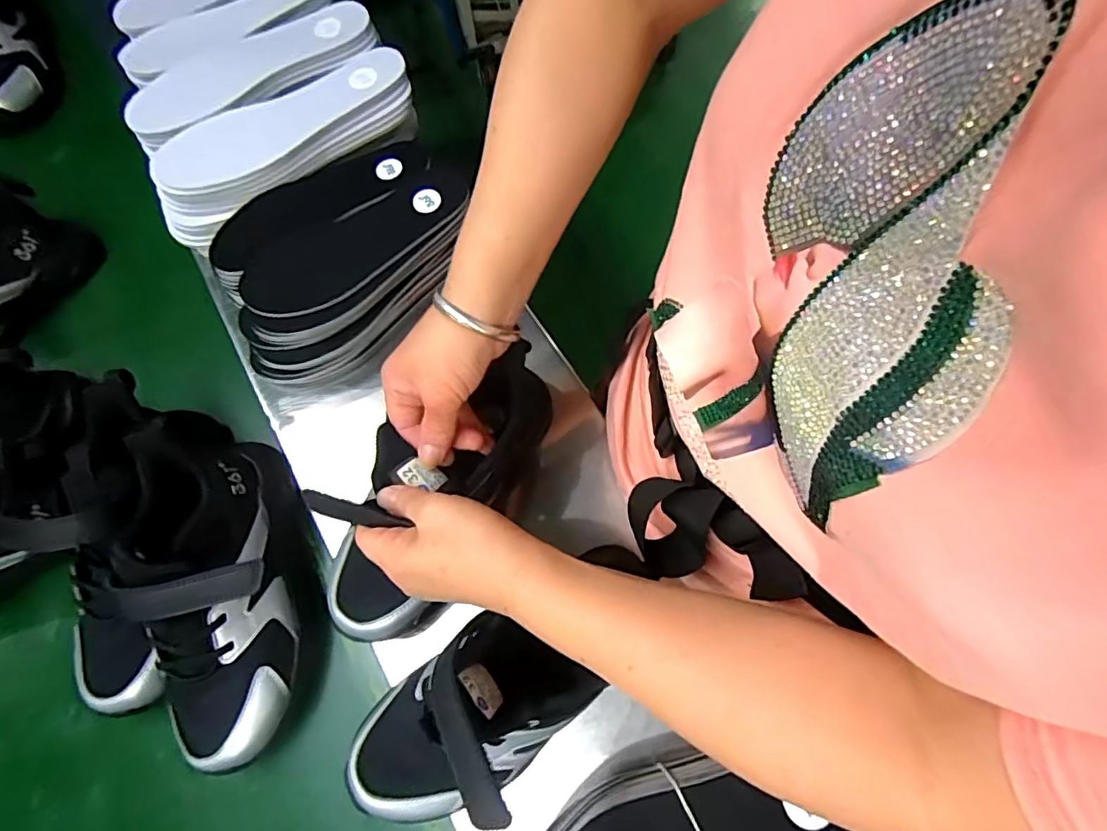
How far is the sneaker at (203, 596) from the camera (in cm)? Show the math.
Edge pixels: (219, 444), (201, 772)
Real span across the view ≈ 22.2 cm
Apparent span = √((219 − 201)² + (772 − 444)²) = 328 px
Focal length ≈ 550 px
Distance from the camera = focal length × real span ÷ apparent span = 550 × 22.2 ÷ 328 = 37.2 cm
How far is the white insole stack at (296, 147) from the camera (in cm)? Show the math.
Edge pixels: (161, 210), (403, 58)
Real span across the view ≈ 25.7 cm
Apparent span = √((403 − 161)² + (210 − 58)²) = 286 px
Distance from the camera = focal length × real span ÷ apparent span = 550 × 25.7 ÷ 286 = 49.4 cm
